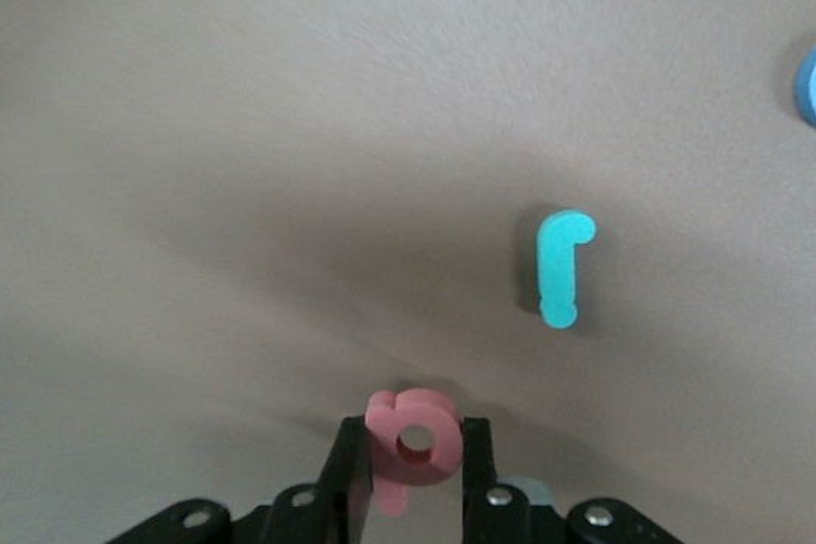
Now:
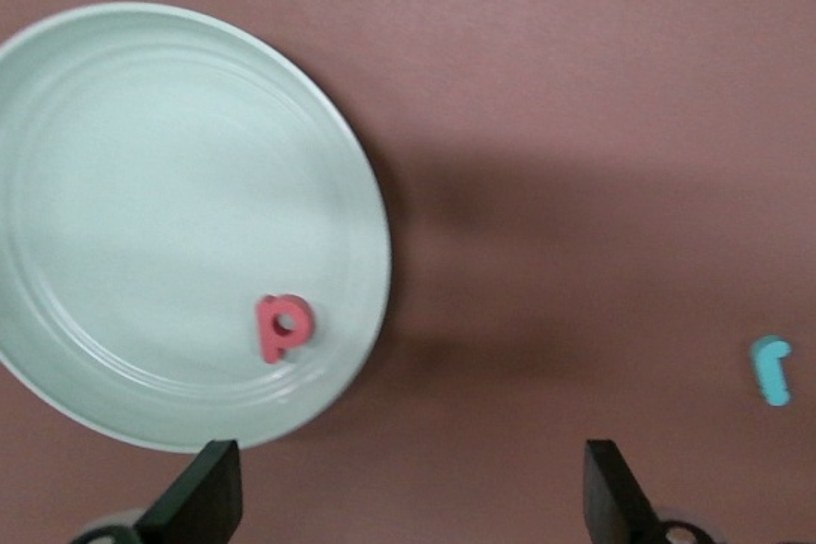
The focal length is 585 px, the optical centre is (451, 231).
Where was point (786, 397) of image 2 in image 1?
[573, 315]
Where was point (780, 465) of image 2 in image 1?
[542, 430]
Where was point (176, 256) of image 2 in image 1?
out of view
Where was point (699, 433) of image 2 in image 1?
[431, 347]
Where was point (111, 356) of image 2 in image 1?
out of view
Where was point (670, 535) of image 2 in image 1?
on the gripper
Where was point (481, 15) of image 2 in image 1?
out of view
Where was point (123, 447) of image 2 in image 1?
out of view
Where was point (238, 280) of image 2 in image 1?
out of view
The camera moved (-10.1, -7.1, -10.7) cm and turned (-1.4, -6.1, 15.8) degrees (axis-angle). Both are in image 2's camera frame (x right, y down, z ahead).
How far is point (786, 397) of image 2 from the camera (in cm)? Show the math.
In image 1: (573, 315)
Lens distortion: small
Without the rotation = (573, 315) rotated by (1.4, 6.1, -15.8) degrees = (656, 257)
Shift in y = 257 - 397 = -140 px
Pixels from centre = 257 - 231 = 26 px
Depth = (focal length × move down - pixels from centre × move ahead) / shift = (585 × (-7.1) - 26 × (-10.7)) / (-140) = (-4153.5 - (-278.2)) / (-140) = -3875.3 / (-140) = 27.7 cm
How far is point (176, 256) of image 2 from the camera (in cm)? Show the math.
In image 1: out of view, so can't triangulate
Depth ≈ 27.2 cm
